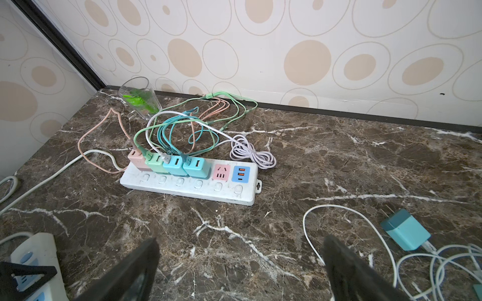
Q: How far does the arm still need to advance before the fingertips are even with the strip located at 187,186? [m] Digits only.
A: 0.213
Q: Left/right offset of the strip located at 187,186 with respect to the end effector? [m] Digits only. Count right as positive.
A: -0.109
Q: What side-to-side motion aligns the claw with the loose plug located at 405,230? [m] Digits only. Use signs: + is right.
A: 0.256
Q: find the forward offset of the pink socket located at 221,172 from the fingertips along the gripper's pointing direction
[m] Digits only.
A: 0.232
